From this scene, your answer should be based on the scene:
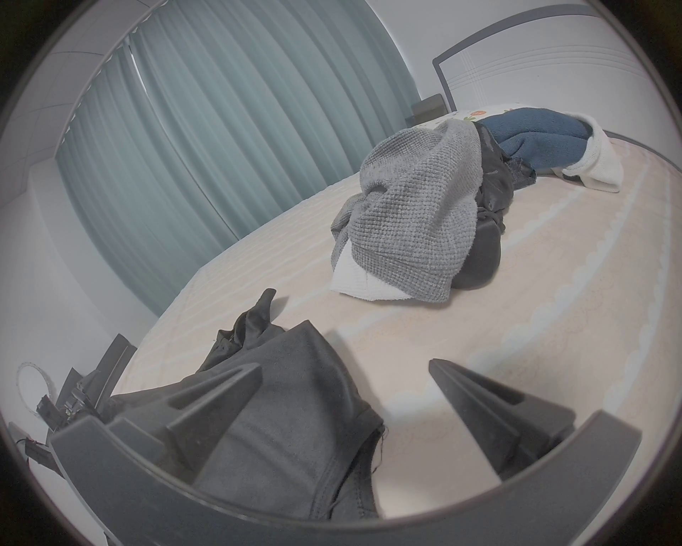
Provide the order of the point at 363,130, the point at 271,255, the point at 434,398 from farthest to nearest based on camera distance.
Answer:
the point at 363,130, the point at 271,255, the point at 434,398

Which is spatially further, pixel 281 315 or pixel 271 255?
pixel 271 255

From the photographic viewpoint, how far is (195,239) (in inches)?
49.93

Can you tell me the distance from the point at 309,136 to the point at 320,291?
1.20 meters

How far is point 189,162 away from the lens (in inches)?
37.78

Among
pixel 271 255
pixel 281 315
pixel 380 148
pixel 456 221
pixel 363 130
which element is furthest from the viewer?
pixel 363 130

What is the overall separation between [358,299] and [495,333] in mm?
124

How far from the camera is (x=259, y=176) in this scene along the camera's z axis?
3.579 ft

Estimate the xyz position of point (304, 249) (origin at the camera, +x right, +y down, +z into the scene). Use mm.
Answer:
(-71, -47, 360)

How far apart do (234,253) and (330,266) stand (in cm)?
69.9

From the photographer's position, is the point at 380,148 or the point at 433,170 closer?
the point at 433,170

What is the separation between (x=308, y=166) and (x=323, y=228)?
3.037ft

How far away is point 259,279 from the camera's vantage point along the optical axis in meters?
0.36

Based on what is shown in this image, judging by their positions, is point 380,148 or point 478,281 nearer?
point 478,281

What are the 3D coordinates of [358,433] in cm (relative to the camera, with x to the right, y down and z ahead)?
(0.9, 8.6, 7.9)

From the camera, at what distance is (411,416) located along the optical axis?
87 millimetres

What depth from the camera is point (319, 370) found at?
0.379 ft

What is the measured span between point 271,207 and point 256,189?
163mm

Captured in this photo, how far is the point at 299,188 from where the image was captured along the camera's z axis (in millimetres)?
1165

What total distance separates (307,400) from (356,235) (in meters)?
0.12

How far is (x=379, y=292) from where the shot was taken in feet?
0.47

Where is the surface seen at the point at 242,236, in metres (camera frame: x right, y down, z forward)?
(-0.757, -0.286, 1.302)

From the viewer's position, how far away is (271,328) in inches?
7.55
